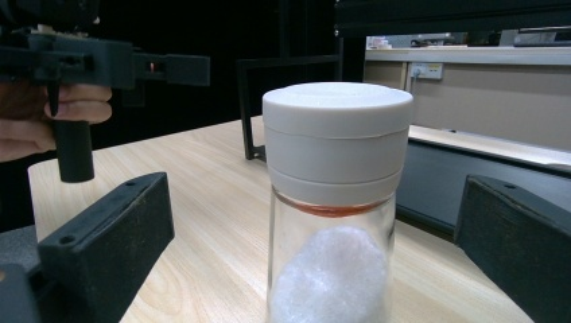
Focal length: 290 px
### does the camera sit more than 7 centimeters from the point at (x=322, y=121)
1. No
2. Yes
2.

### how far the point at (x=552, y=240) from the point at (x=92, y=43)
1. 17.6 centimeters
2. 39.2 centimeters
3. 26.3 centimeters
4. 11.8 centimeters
3.

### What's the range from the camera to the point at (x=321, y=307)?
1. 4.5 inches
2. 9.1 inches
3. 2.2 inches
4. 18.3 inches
1.

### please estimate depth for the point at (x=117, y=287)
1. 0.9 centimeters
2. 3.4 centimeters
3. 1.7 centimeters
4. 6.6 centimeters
4.

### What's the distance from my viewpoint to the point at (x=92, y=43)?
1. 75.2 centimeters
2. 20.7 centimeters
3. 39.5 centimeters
2.

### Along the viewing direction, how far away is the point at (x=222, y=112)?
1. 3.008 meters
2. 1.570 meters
2.

